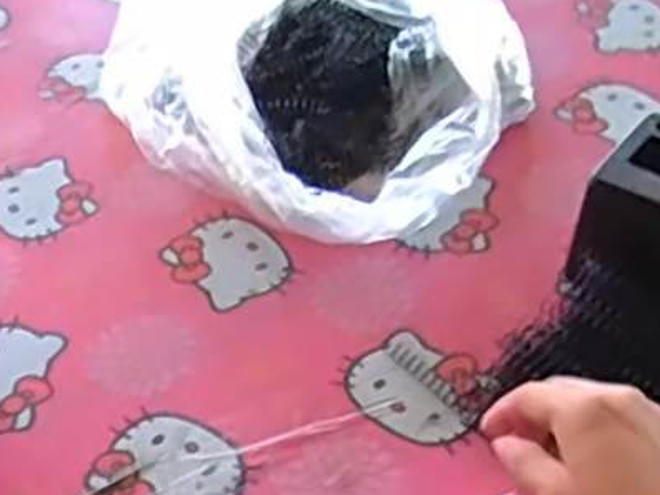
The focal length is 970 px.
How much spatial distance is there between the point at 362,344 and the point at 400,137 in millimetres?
171

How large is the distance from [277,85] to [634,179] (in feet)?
0.889

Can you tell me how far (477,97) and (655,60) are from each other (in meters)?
0.202

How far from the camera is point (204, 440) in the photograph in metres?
0.555

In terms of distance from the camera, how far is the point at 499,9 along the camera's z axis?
79.1cm

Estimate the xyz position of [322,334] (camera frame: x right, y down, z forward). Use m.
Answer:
(-0.005, 0.055, 0.614)

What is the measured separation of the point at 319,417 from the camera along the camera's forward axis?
1.849 feet

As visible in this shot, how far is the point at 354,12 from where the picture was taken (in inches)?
30.65

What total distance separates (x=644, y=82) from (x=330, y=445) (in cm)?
41.2

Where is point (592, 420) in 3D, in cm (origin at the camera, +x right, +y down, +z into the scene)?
(11.4, 7.6, 43.5)

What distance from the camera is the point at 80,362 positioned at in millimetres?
594

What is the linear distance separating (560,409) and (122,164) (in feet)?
1.293

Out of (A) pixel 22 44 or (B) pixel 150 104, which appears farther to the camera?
(A) pixel 22 44

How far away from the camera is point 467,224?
68.3cm

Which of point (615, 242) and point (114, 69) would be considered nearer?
point (615, 242)

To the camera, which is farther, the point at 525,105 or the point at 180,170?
the point at 525,105

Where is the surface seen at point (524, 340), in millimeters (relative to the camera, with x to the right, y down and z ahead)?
(111, 55, 575)

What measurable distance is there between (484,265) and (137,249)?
0.764 ft

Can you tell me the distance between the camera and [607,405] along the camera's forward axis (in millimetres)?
435

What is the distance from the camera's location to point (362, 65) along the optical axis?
0.735 m

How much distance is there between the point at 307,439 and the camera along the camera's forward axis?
0.555m

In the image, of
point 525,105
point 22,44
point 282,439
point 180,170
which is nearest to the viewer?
point 282,439

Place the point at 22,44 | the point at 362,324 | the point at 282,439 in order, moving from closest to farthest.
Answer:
the point at 282,439 < the point at 362,324 < the point at 22,44
